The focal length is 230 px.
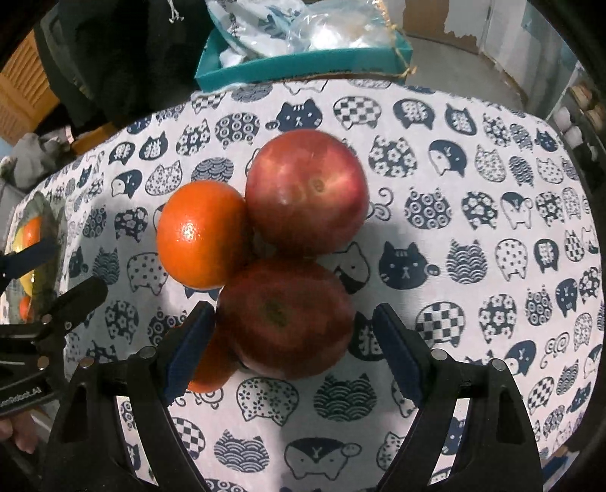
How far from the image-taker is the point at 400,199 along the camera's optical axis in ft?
0.523

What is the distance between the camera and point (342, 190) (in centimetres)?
11.2

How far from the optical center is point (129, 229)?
0.572 ft

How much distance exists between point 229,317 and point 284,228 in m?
0.051

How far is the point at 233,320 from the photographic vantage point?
0.104m

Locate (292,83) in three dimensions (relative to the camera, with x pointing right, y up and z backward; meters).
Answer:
(-0.001, 0.152, -0.182)

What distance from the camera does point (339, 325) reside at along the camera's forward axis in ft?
0.324

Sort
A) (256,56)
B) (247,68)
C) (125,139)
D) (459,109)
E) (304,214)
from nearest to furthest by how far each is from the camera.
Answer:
(304,214) < (459,109) < (125,139) < (247,68) < (256,56)

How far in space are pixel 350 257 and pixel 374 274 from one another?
20 millimetres

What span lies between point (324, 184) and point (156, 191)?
160 millimetres

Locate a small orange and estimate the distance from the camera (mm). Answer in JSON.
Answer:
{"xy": [208, 373], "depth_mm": 111}

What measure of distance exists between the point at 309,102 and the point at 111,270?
0.758 ft

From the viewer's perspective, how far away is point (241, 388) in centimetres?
13.5

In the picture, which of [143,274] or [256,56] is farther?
[256,56]

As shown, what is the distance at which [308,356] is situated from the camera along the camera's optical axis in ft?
0.307

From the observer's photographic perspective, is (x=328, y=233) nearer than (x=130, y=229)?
Yes

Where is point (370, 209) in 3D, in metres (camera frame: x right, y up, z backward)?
(0.055, 0.026, -0.160)

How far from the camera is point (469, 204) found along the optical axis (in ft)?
0.487
